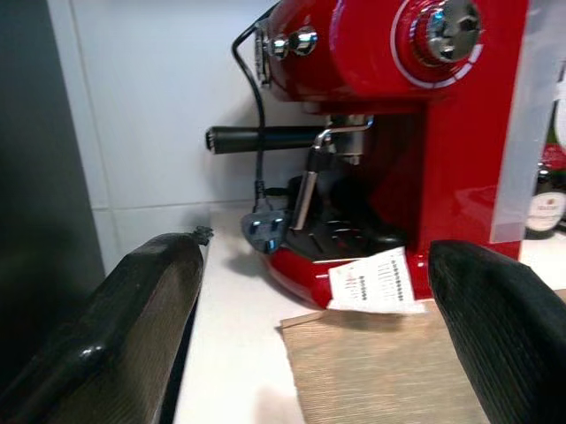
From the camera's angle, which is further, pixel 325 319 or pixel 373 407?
pixel 325 319

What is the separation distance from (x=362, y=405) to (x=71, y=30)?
19.33 inches

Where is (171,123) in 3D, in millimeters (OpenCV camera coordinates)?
(-148, -116, 468)

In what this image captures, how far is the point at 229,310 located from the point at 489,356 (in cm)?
27.5

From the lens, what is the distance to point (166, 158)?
0.482 metres

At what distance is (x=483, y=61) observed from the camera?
0.270m

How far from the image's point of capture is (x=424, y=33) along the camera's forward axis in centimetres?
24.4

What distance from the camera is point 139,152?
0.475 meters

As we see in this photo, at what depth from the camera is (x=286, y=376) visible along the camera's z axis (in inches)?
9.56

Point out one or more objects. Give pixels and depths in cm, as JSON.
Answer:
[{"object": "small white paper", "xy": [371, 281], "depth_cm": 30.5}, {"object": "white tiled wall", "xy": [150, 106], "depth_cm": 45.9}]

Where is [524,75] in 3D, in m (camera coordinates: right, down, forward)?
(0.189, -0.108, 0.281)

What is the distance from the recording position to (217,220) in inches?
20.31

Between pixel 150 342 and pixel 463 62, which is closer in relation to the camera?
pixel 150 342

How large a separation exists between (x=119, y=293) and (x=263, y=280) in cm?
31.4

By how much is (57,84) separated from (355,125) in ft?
1.122

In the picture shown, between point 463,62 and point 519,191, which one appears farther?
point 519,191

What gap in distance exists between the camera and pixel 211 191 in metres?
0.504

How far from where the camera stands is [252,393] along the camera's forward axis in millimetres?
230
